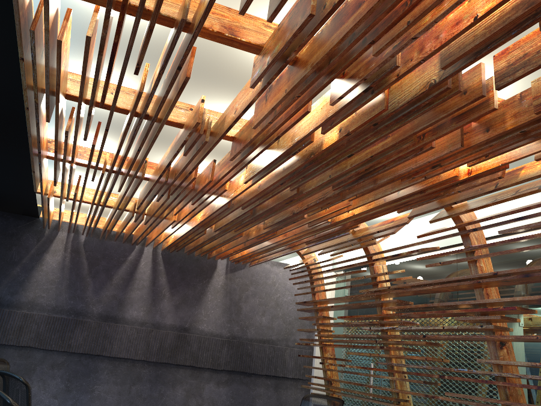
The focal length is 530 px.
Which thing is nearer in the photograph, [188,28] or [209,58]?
[188,28]

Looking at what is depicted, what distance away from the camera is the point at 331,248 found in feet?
22.3

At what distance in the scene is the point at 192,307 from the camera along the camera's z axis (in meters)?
8.74

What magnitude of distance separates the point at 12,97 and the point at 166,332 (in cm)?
545

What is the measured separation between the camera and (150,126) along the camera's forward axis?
12.2 feet

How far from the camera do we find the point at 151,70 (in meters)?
4.22

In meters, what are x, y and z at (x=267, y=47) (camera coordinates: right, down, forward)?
(-0.02, -0.84, 2.77)

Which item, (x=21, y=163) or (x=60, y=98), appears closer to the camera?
(x=60, y=98)

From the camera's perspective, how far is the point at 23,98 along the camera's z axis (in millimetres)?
3792

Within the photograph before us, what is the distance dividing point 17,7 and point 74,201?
3966mm

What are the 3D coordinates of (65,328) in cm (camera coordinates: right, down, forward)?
(-296, 178, 800)

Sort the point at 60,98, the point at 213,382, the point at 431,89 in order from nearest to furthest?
the point at 431,89
the point at 60,98
the point at 213,382

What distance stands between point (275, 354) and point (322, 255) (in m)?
1.86

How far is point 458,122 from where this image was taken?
3109mm

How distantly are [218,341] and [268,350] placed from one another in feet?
2.85

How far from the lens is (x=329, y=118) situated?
127 inches

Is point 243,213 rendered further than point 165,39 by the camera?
Yes

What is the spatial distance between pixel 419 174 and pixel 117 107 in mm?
2322

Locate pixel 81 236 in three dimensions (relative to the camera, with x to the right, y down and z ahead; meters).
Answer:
(-2.92, 0.49, 8.33)

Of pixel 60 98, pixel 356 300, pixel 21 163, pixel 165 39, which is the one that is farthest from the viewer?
pixel 356 300

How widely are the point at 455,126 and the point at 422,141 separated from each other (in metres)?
0.33

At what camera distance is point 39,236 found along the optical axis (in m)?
8.12

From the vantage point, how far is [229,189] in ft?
17.7
